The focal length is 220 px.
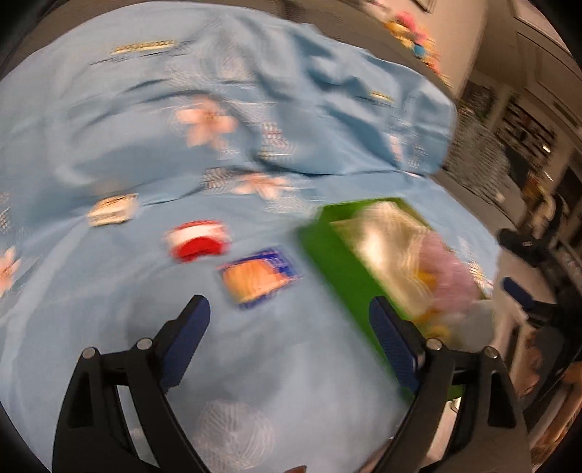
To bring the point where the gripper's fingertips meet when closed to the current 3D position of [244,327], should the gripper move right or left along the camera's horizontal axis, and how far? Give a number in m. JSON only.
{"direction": "left", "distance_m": 0.050}

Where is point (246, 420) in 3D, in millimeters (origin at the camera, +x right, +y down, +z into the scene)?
(-42, 168, 151)

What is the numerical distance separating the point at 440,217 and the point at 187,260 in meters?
0.594

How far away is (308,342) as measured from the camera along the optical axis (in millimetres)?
222

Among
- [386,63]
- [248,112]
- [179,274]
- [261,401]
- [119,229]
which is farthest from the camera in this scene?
[386,63]

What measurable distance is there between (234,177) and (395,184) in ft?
1.444

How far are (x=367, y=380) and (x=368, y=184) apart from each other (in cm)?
45.8

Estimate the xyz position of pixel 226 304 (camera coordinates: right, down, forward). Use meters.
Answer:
(-0.073, 0.074, 0.234)

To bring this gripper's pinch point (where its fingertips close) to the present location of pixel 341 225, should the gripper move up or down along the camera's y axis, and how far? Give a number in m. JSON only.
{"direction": "up", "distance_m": 0.050}

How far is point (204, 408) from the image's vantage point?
15.1 cm

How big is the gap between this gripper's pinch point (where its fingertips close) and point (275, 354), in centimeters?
11.5

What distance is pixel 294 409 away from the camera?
168 millimetres

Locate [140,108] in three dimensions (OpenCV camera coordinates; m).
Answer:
(-0.231, -0.199, 0.240)

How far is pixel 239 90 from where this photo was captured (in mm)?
301

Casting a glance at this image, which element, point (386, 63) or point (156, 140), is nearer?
point (156, 140)

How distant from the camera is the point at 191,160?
32.7cm

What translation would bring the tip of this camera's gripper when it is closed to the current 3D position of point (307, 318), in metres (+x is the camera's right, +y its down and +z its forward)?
(0.018, 0.057, 0.111)

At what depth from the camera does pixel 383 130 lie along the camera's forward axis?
1.698ft

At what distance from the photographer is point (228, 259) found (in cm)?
27.6

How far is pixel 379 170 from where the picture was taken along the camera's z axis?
1.996ft

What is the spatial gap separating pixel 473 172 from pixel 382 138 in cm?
88.4

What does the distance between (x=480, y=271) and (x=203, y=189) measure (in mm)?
624

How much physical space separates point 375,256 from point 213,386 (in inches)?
8.42

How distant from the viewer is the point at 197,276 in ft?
0.816

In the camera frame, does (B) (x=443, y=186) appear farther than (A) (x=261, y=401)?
Yes

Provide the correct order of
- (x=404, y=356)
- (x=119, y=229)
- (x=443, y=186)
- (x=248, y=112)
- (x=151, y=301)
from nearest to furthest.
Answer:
(x=404, y=356) → (x=151, y=301) → (x=119, y=229) → (x=248, y=112) → (x=443, y=186)

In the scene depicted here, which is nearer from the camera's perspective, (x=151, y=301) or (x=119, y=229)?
(x=151, y=301)
